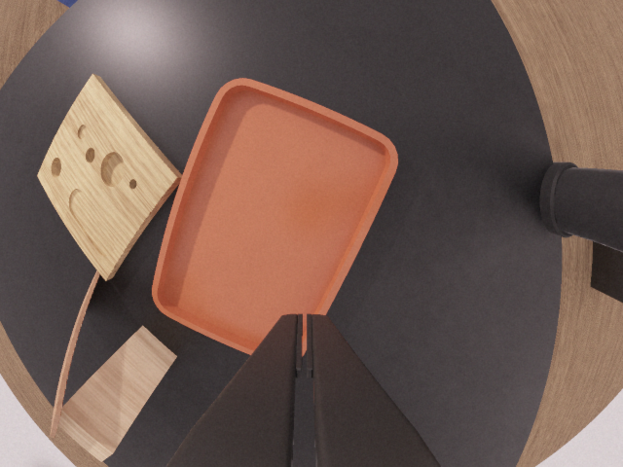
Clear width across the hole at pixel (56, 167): 0.024 m
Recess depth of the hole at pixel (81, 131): 0.004 m
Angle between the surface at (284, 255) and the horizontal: 0 deg
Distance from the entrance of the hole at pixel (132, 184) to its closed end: 0.010 m
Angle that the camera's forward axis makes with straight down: 11 deg
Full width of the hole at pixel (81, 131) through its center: 0.016 m
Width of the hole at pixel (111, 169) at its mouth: 0.034 m
